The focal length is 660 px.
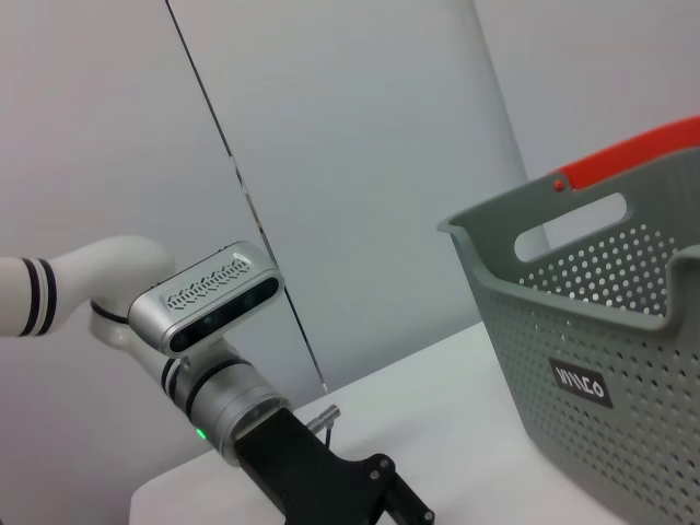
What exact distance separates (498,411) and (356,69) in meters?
0.450

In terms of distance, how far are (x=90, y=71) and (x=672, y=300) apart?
0.690m

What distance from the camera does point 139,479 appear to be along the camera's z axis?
80.1 centimetres

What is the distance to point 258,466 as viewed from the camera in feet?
1.446

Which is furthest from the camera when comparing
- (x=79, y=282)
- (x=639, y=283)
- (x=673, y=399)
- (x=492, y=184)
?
(x=492, y=184)

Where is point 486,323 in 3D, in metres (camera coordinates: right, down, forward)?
(0.098, 0.044, 0.500)

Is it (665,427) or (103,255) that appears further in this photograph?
(103,255)

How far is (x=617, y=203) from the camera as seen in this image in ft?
2.536

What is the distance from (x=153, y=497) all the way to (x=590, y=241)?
0.518 meters

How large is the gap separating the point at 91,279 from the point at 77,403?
325mm

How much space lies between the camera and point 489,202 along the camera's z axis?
548 mm

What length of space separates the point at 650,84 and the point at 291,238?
0.439 meters

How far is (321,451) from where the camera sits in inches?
17.52

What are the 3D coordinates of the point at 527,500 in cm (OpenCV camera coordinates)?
(12.1, 16.7, 47.4)

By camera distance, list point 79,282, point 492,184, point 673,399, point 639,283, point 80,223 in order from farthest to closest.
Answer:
point 492,184 > point 80,223 > point 639,283 > point 79,282 > point 673,399

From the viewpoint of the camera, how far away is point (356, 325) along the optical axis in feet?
2.873

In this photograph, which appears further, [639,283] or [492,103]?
[492,103]

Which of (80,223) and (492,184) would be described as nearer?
(80,223)

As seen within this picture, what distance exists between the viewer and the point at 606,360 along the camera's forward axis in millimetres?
347

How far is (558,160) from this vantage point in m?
0.803

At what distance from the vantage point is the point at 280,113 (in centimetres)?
81.5

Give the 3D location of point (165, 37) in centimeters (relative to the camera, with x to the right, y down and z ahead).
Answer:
(-22.1, -26.4, 77.4)

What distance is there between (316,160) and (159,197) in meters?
0.196
